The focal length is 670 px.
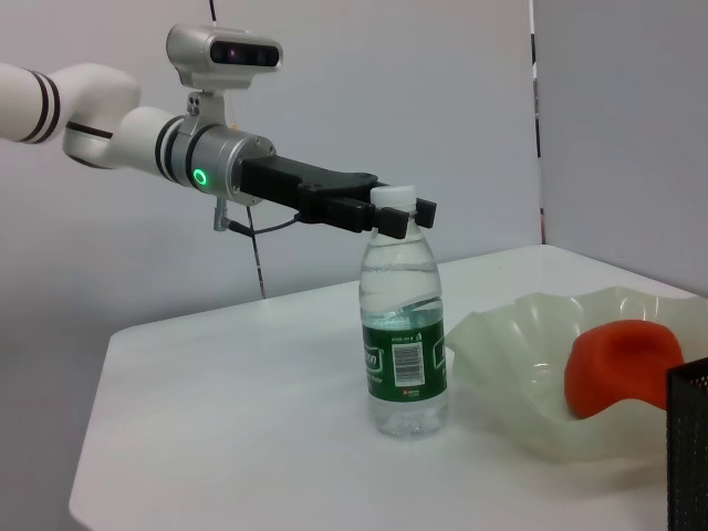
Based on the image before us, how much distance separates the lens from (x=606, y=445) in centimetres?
40.4

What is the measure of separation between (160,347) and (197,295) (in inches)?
5.53

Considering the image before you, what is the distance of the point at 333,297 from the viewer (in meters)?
0.847

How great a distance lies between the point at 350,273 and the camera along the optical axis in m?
0.921

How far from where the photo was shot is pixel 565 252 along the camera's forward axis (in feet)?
2.980

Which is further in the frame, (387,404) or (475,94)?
(475,94)

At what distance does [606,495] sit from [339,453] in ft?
0.593

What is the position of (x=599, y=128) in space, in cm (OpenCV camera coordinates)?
(28.2, -16.4, 80.0)

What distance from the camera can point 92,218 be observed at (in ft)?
2.694

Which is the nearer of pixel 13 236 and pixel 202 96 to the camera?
pixel 202 96

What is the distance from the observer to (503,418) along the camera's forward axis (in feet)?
1.506

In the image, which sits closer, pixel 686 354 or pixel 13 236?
pixel 686 354

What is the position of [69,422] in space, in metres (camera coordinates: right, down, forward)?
(-0.376, 0.199, 0.871)

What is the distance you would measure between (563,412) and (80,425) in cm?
64.7

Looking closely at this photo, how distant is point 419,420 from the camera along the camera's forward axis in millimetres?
478

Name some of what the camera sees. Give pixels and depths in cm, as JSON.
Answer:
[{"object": "bottle", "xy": [404, 333], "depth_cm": 45.9}]

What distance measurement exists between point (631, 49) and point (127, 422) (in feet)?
2.048

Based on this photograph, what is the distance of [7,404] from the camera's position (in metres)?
0.841
